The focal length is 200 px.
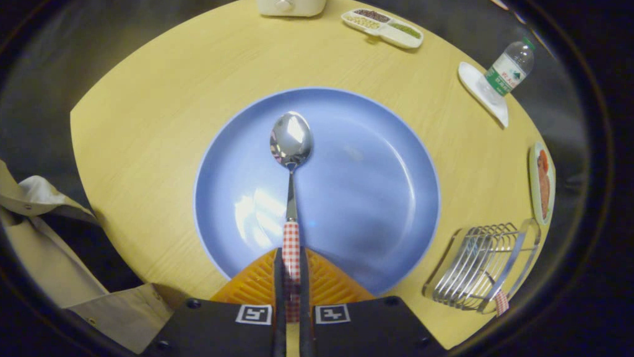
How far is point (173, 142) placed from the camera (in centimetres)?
18.8

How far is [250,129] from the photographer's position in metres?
0.18

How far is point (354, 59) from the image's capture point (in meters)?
0.24

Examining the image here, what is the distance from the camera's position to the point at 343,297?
0.08 m

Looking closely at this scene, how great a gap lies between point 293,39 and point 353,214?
0.30m

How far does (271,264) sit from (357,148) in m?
0.14

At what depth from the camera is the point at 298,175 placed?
18.0cm

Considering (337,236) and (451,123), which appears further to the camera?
(451,123)

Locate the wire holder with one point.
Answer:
(478, 268)

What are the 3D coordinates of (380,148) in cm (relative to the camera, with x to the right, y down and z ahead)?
(6.3, -3.3, 19.2)

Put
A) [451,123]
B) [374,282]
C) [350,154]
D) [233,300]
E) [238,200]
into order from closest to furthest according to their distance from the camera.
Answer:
1. [233,300]
2. [374,282]
3. [238,200]
4. [350,154]
5. [451,123]

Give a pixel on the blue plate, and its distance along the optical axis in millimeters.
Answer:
(363, 188), 184 millimeters

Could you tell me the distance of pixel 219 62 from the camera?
8.77 inches

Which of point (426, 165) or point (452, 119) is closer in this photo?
point (426, 165)

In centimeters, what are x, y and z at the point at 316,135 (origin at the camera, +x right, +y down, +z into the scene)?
(0.0, -4.7, 19.1)

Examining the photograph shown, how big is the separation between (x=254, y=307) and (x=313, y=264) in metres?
0.06

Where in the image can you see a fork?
(501, 302)

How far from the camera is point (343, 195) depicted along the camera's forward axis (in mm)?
181

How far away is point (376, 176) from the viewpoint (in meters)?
0.19

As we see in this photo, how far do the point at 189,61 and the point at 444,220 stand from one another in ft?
1.45

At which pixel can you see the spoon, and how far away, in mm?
[291, 144], 175 mm
